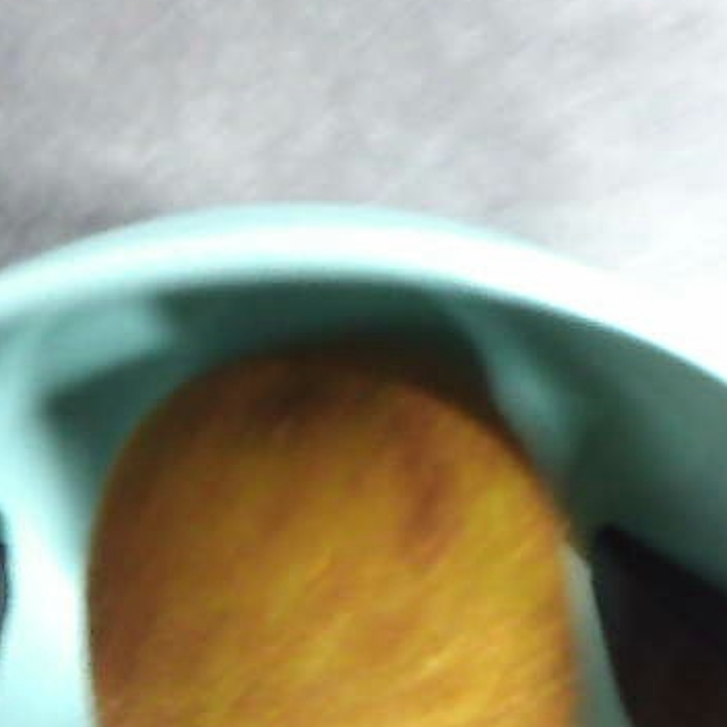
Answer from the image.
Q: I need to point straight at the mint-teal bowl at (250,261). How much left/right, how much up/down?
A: Left 5mm and up 51mm.
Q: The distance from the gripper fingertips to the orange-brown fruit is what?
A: 33mm.
